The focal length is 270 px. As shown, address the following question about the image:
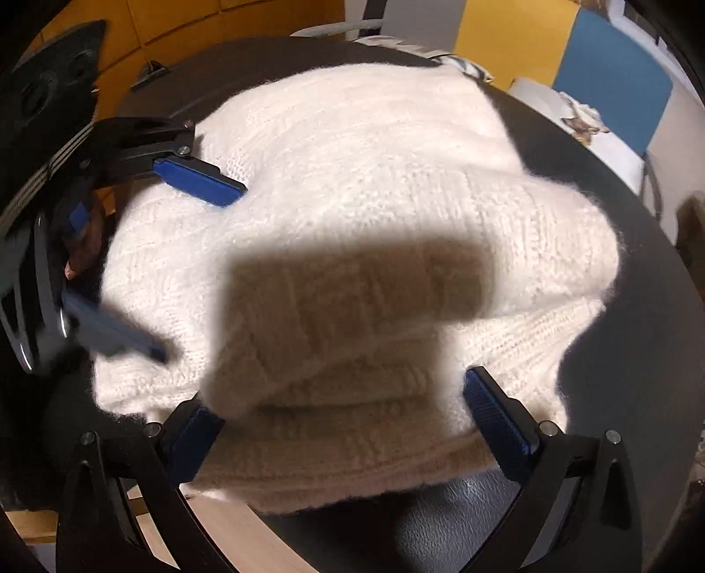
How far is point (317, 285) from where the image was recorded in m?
0.093

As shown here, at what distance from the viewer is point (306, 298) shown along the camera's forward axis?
93 mm

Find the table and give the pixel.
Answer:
(639,309)
